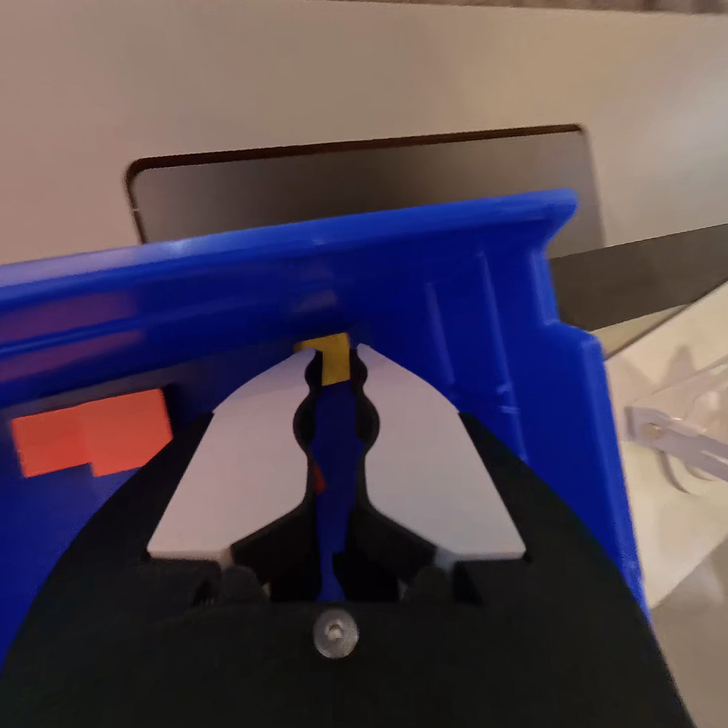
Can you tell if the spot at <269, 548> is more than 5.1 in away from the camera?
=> nope
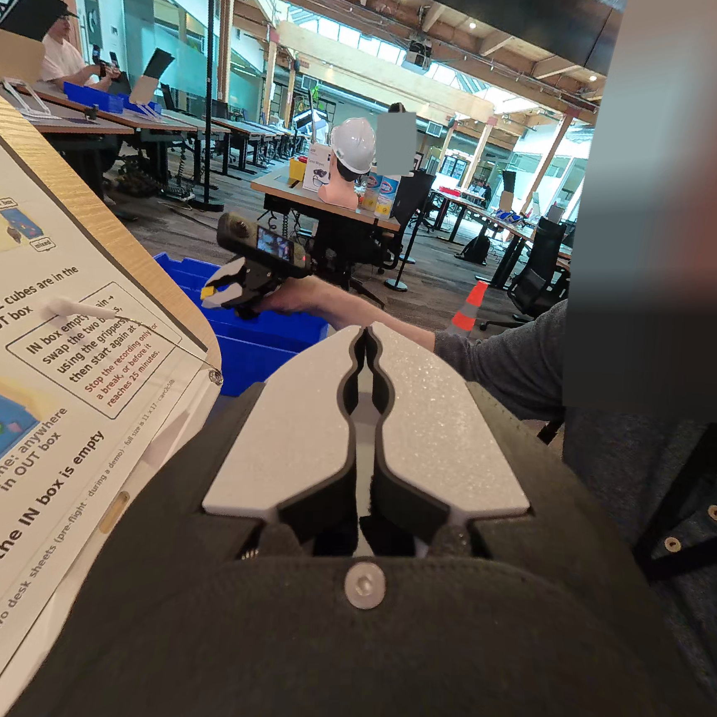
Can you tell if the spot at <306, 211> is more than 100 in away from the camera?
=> nope
